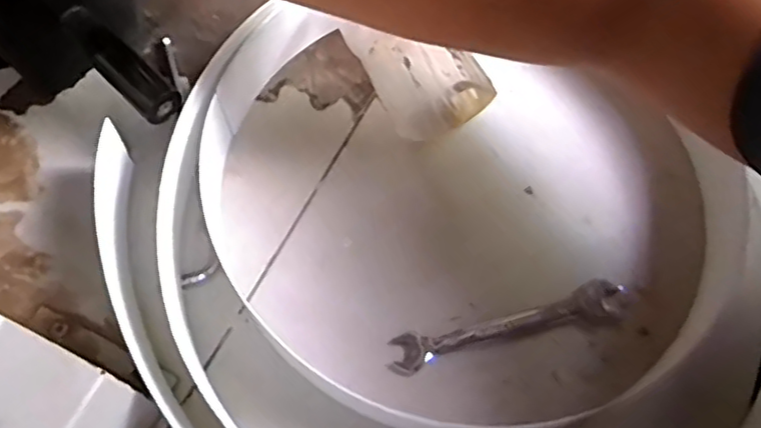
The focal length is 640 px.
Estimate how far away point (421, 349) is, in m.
0.348
